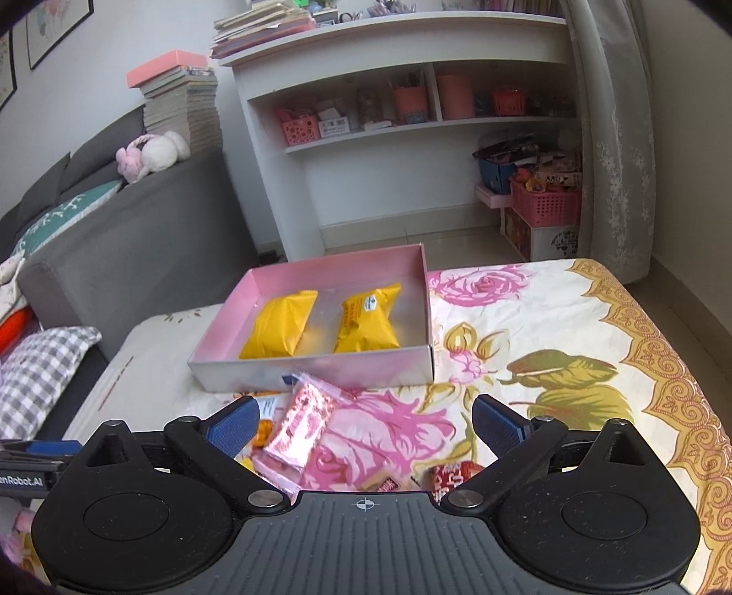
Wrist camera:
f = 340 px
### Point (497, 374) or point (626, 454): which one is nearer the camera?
point (626, 454)

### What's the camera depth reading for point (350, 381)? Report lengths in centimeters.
30.8

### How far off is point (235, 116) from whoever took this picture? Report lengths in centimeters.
98.5

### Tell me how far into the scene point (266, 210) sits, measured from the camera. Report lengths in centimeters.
119.6

